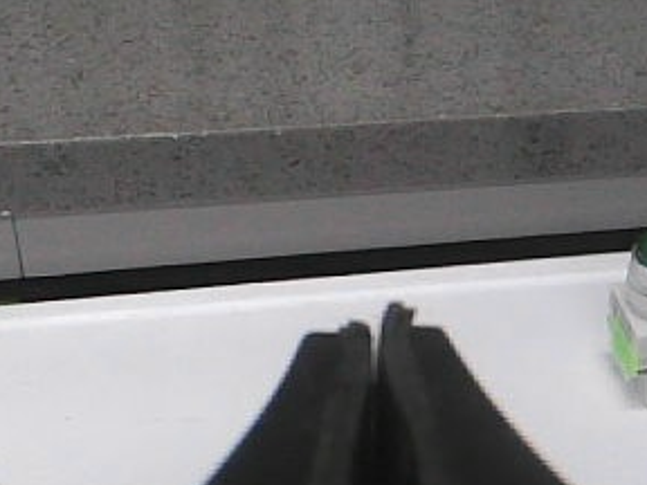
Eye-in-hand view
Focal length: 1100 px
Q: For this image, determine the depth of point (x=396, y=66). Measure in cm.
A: About 57.1cm
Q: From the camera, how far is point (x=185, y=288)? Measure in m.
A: About 0.582m
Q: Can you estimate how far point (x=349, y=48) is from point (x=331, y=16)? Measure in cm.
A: About 3.9cm
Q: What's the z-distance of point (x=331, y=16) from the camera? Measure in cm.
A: About 61.6cm
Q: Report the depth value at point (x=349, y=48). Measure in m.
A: About 0.586m
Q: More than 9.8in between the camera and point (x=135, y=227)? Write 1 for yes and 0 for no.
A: 1
